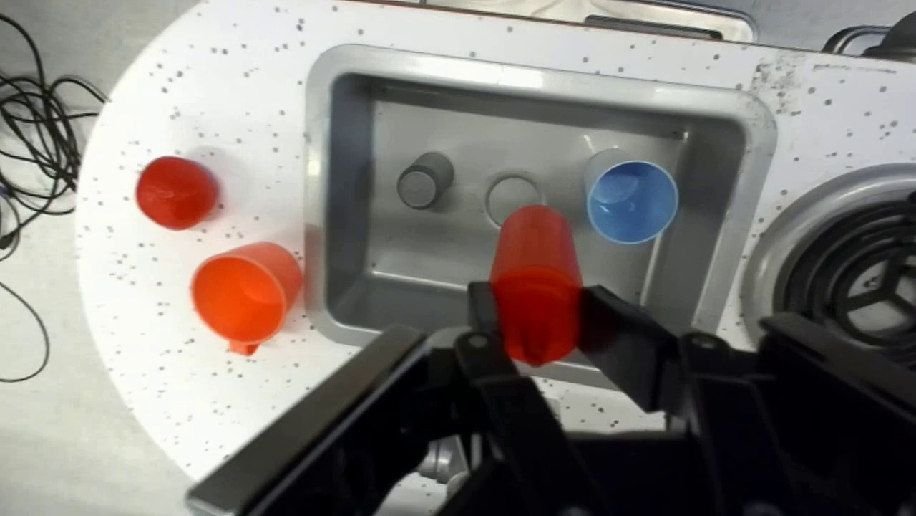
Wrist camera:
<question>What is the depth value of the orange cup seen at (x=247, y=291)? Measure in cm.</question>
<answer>The camera is separated from the orange cup seen at (x=247, y=291) by 33.6 cm.</answer>
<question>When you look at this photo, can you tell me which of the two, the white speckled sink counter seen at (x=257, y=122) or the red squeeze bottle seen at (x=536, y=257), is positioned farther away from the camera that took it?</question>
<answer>Seen from the camera, of the white speckled sink counter seen at (x=257, y=122) and the red squeeze bottle seen at (x=536, y=257) the further one is the white speckled sink counter.</answer>
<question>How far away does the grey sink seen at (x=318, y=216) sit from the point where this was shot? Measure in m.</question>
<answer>Looking through the camera, the grey sink seen at (x=318, y=216) is about 0.323 m away.</answer>
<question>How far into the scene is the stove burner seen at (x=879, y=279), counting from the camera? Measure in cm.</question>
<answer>Relative to the camera, the stove burner seen at (x=879, y=279) sits at a depth of 27.9 cm.</answer>
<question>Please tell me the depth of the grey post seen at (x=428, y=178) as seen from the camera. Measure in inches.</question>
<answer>The grey post seen at (x=428, y=178) is at a depth of 12.6 in.</answer>
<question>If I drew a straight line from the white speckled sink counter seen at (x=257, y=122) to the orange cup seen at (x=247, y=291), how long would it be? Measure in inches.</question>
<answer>The Euclidean distance from the white speckled sink counter seen at (x=257, y=122) to the orange cup seen at (x=247, y=291) measures 4.2 in.</answer>
